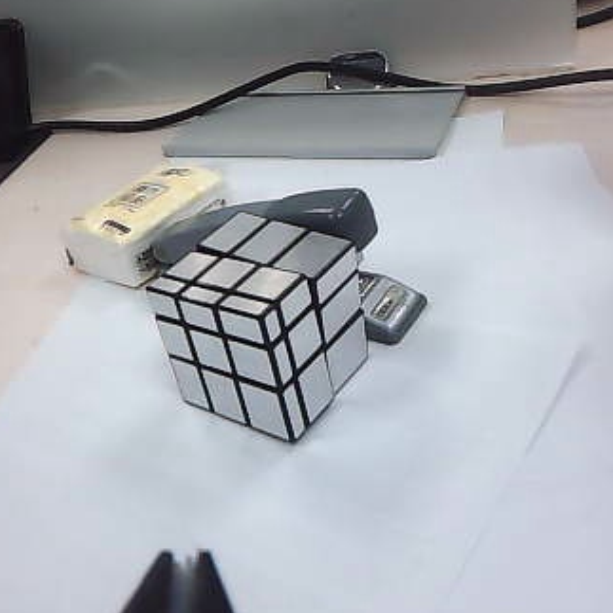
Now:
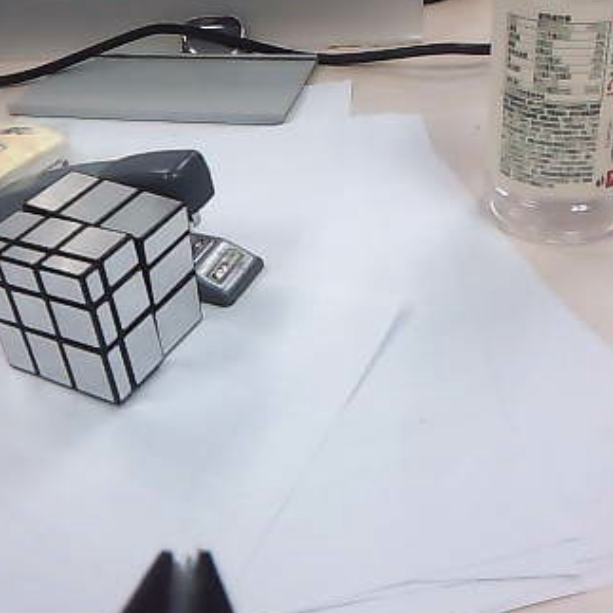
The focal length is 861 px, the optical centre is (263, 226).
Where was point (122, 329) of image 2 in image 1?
[296, 368]
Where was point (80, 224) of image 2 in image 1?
[253, 265]
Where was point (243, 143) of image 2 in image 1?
[397, 178]
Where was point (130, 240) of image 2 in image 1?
[303, 280]
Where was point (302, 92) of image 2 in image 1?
[452, 124]
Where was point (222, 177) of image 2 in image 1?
[384, 214]
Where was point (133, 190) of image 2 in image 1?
[301, 230]
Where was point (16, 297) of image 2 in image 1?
[194, 335]
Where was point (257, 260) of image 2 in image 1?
[419, 297]
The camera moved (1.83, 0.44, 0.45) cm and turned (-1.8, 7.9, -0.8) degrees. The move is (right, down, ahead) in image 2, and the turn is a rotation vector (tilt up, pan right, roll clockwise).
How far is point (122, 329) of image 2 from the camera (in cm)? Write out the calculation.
Match in image 1: (296, 368)
Lens distortion: small
Corrected for the turn = (296, 368) rotated by (1.8, -7.9, 0.8) degrees = (175, 340)
Disparity in x = 175 - 122 = 53 px
Pixels from centre = 175 - 263 = -88 px
Depth = (focal length · move right - pixels from centre · move ahead) / disparity = (861 · 1.83 - (-88) · 0.45) / 53 = (1575.63 - (-39.6)) / 53 = 1615.23 / 53 = 30.5 cm
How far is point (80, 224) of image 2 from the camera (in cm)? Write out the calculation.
Match in image 1: (253, 265)
Lens distortion: small
Corrected for the turn = (253, 265) rotated by (1.8, -7.9, 0.8) degrees = (133, 237)
Disparity in x = 133 - 80 = 53 px
Pixels from centre = 133 - 263 = -130 px
Depth = (focal length · move right - pixels from centre · move ahead) / disparity = (861 · 1.83 - (-130) · 0.45) / 53 = (1575.63 - (-58.5)) / 53 = 1634.13 / 53 = 30.8 cm
